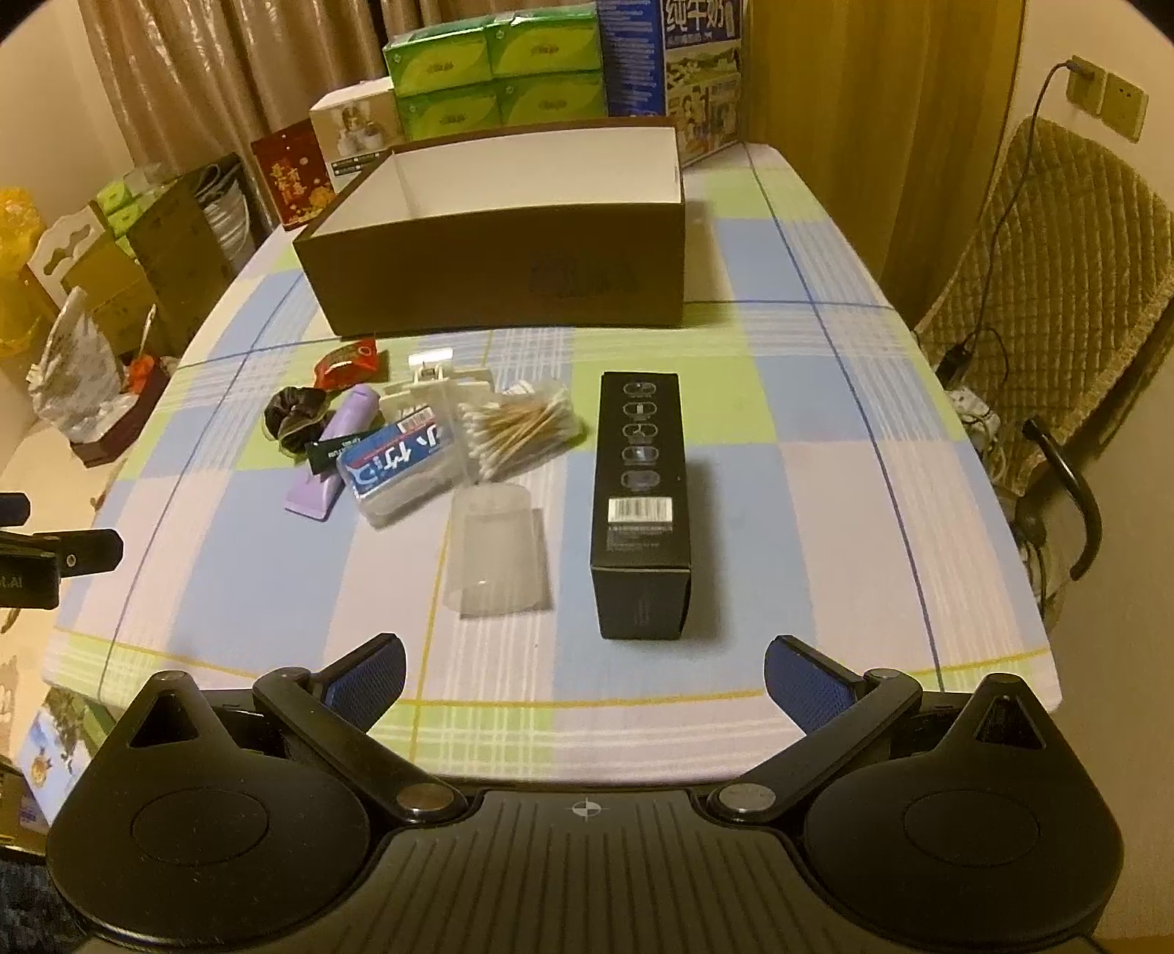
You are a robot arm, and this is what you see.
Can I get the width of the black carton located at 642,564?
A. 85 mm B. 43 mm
B. 43 mm
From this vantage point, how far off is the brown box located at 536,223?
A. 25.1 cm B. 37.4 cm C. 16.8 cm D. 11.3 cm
B. 37.4 cm
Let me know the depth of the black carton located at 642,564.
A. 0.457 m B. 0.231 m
B. 0.231 m
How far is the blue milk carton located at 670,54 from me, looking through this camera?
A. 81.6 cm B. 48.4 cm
B. 48.4 cm
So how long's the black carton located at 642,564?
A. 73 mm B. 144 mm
B. 144 mm
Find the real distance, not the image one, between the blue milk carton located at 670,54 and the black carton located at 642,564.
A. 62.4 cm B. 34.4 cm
A. 62.4 cm
